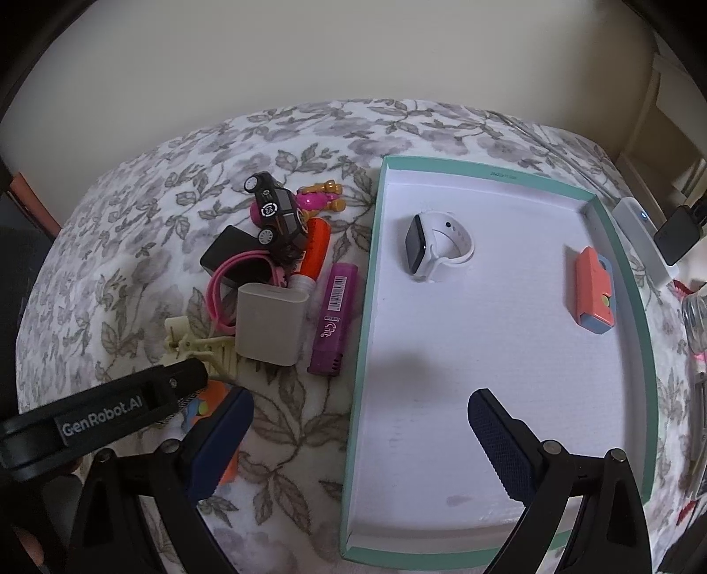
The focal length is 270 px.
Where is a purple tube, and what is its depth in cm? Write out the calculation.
Position in the image: (335, 315)
Endpoints: (320, 316), (349, 322)
Size in pixels = √((349 - 320)² + (322 - 316)²) = 30 px
True size ≈ 2.0 cm
Depth = focal length × true size / size in pixels = 270 × 2.0 / 30 = 18.0 cm
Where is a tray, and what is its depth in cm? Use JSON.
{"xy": [425, 501], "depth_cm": 13.0}
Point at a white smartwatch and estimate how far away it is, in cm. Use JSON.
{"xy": [425, 252], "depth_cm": 16.3}
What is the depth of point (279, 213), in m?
0.164
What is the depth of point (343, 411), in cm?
16.1
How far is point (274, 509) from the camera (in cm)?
13.5
